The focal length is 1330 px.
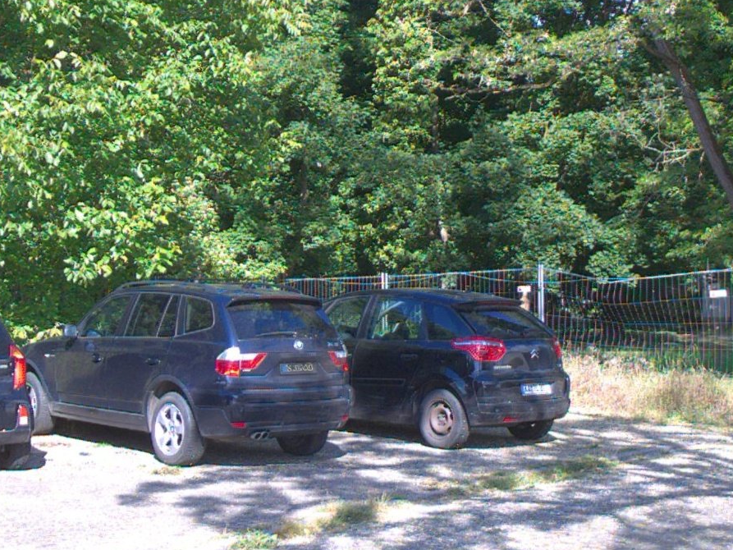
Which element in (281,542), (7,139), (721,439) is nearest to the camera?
(281,542)

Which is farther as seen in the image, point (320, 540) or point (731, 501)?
point (731, 501)

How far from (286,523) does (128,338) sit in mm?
4375

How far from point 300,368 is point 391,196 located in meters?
22.3

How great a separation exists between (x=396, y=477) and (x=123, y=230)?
28.6 ft

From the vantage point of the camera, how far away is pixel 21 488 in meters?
10.9

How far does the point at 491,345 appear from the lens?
14245 mm

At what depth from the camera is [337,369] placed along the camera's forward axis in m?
12.9

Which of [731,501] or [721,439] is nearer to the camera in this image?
[731,501]

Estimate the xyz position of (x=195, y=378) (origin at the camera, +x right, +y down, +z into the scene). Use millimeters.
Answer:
(-1579, 918, 12173)

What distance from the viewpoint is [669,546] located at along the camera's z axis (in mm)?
8767

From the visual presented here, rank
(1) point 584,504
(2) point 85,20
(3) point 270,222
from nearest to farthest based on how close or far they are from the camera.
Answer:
1. (1) point 584,504
2. (2) point 85,20
3. (3) point 270,222

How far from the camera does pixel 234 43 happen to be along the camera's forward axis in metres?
21.7

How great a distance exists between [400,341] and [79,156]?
6942 millimetres

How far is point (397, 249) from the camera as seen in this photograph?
4000cm

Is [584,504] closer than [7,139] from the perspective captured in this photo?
Yes

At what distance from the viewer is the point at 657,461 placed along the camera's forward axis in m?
13.6

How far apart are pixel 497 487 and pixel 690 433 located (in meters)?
5.49

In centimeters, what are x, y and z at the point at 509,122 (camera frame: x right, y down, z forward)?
(425, -433, 3996)

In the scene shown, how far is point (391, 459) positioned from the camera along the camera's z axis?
1347cm

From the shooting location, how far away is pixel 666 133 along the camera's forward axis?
39.7 m

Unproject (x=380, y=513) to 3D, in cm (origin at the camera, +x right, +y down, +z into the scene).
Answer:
(10, 173, 1006)

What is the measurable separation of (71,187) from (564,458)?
8479mm
